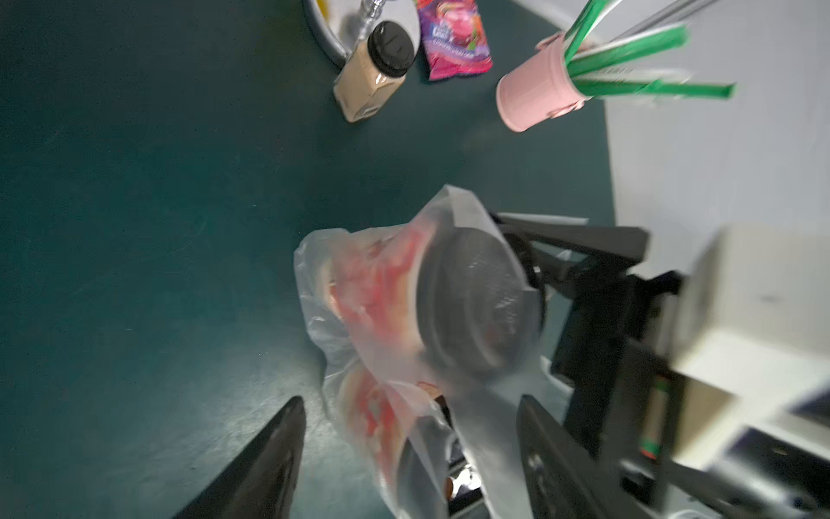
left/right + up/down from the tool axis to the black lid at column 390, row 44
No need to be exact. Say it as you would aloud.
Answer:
Eighteen millimetres left and one hundred twenty-six millimetres up
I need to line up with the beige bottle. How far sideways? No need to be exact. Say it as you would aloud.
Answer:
Thirty-five millimetres left
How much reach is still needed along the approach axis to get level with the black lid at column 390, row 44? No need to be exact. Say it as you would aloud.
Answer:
Two hundred forty-four millimetres
